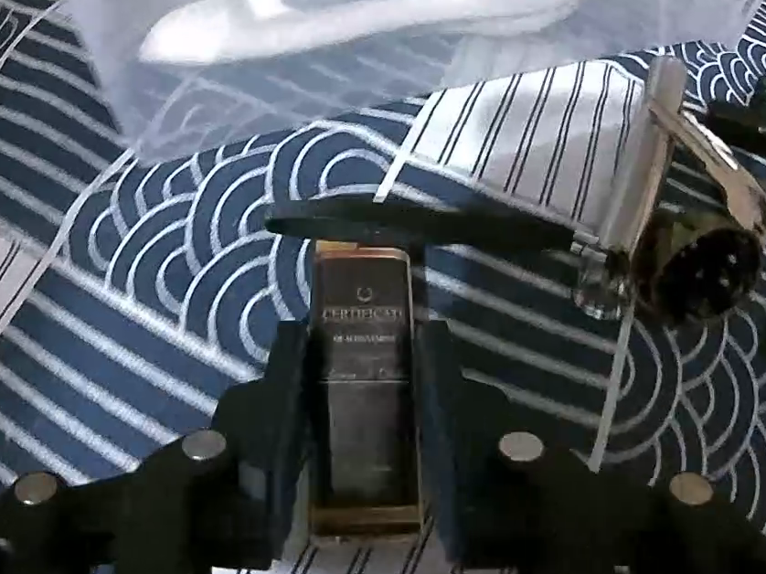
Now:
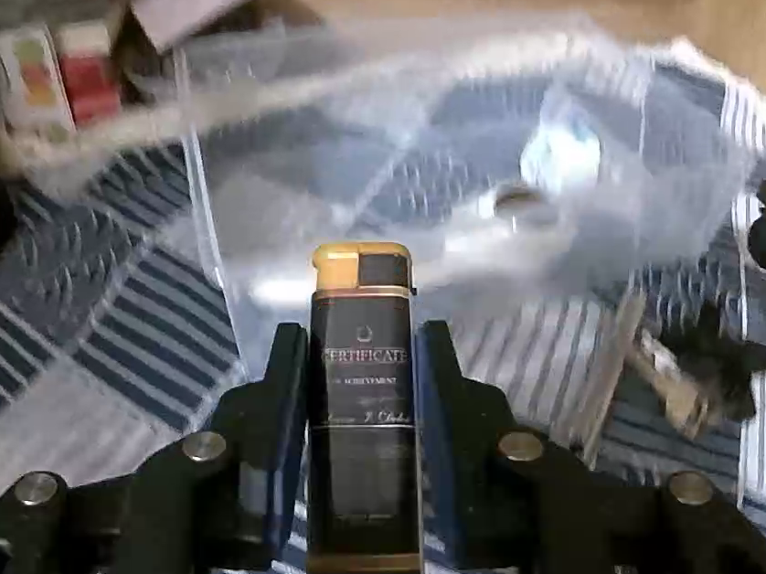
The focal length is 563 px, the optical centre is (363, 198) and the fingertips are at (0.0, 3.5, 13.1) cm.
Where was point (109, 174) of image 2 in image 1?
out of view
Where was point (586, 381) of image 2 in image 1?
[618, 168]
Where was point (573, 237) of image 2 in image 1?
out of view
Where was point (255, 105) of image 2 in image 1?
out of view
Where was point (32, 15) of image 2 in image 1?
out of view
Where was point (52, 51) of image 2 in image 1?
out of view
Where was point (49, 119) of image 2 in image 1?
out of view
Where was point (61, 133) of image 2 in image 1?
out of view
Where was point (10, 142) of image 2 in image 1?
out of view
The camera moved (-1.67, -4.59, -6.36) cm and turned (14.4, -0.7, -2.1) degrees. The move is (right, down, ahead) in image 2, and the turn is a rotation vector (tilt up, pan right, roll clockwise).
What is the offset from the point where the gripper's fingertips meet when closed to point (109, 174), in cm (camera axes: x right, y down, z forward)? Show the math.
Match in image 1: out of view, so can't triangulate
Depth ≈ 28.7 cm
Right of the camera ≈ -14.0 cm
Down from the camera ≈ -1.3 cm
Offset = (right, down, depth) − fingertips = (-14.0, -1.3, 28.7) − (0.0, 3.5, 13.1) = (-14.0, -4.8, 15.6) cm
Would closing now pinch that exact spot? no
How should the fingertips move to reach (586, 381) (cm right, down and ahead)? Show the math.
Match in image 1: (618, 168)
Lens distortion: too large to triangulate
Depth ≈ 22.1 cm
Right of the camera ≈ 9.7 cm
Down from the camera ≈ 7.9 cm
Offset = (right, down, depth) − fingertips = (9.7, 7.9, 22.1) − (0.0, 3.5, 13.1) = (9.7, 4.4, 9.0) cm
Would closing now pinch that exact spot? no
